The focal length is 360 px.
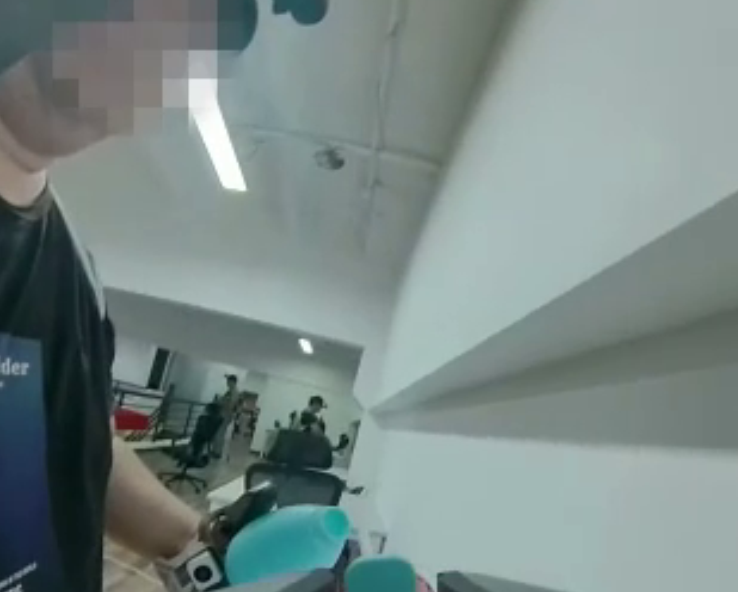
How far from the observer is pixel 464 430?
105.9 centimetres

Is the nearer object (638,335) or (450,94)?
(638,335)

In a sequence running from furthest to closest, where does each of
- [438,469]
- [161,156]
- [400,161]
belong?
[161,156] > [400,161] > [438,469]

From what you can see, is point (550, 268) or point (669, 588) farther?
point (550, 268)

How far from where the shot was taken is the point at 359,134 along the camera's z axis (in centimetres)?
253.1

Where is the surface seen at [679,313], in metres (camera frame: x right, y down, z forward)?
(0.374, -0.001, 0.359)

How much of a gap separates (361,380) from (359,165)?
6.294 feet

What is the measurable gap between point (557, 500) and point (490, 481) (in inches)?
11.27

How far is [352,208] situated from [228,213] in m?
1.554

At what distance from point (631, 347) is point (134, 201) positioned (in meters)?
4.935

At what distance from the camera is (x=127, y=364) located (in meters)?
5.815

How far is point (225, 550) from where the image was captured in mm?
271

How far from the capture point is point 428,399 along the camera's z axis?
161.5 centimetres

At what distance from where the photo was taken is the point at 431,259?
5.768ft

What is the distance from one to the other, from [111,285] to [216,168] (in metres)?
2.221

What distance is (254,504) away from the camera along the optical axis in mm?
262

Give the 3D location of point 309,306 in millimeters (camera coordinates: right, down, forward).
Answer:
(-618, 100, 3751)

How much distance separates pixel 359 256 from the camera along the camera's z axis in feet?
12.908

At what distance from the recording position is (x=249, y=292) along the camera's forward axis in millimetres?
3767

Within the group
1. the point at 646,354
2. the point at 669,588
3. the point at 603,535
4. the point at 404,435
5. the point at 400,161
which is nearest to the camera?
the point at 669,588

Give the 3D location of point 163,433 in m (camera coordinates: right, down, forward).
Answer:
(-3.452, 2.098, 5.185)

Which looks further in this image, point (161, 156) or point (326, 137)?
point (161, 156)

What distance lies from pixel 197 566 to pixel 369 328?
11.379 ft
